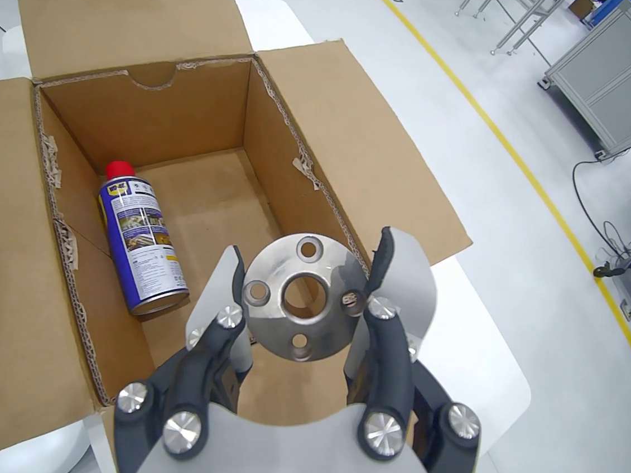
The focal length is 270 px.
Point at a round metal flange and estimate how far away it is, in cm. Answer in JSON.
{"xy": [294, 256], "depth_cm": 12.1}
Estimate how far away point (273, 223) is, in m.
0.410
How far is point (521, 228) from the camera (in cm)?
151.3
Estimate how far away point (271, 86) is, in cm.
30.1
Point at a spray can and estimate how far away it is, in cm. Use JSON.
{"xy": [153, 283], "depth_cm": 28.3}
